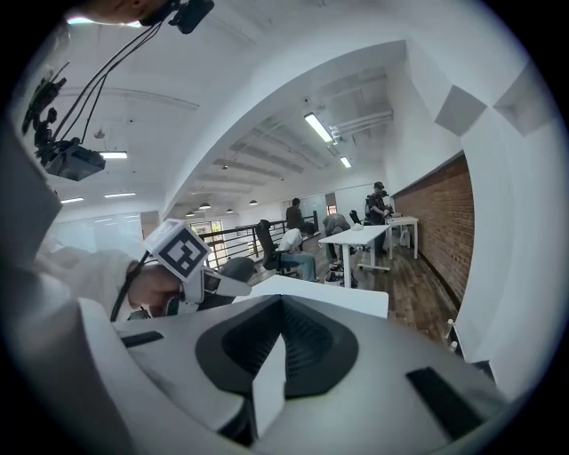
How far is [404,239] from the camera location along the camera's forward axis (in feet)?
7.842

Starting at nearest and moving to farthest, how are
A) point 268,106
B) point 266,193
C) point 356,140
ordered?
point 268,106 → point 356,140 → point 266,193

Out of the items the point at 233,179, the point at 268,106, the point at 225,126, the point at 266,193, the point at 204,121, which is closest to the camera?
the point at 268,106

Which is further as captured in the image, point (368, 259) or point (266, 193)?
point (266, 193)

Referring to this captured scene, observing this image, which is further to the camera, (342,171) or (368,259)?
(342,171)

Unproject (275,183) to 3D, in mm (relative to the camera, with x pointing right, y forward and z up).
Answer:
(-339, 4605, 1534)

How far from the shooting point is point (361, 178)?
3660 millimetres

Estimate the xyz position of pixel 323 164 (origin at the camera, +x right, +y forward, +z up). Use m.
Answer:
(1.248, 4.050, 2.019)

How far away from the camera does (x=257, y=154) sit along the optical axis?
3063 mm

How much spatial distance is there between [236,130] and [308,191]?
3420 millimetres

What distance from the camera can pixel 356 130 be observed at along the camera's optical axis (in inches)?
80.30

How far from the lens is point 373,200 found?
2313 mm

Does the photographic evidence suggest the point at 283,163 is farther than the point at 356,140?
Yes

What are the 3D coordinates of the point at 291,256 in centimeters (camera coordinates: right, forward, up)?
(8.7, 179.3, -40.2)

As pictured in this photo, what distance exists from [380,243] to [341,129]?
2.371m

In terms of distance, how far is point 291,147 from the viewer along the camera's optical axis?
2.962 m

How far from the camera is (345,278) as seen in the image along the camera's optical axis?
1.345 m

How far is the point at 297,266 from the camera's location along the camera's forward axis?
5.879ft

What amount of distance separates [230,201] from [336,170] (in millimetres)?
3682

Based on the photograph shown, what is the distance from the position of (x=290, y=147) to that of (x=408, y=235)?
334.1cm

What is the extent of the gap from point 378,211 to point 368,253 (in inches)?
35.36

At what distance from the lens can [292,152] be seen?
3.124 meters

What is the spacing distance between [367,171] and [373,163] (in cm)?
31.0
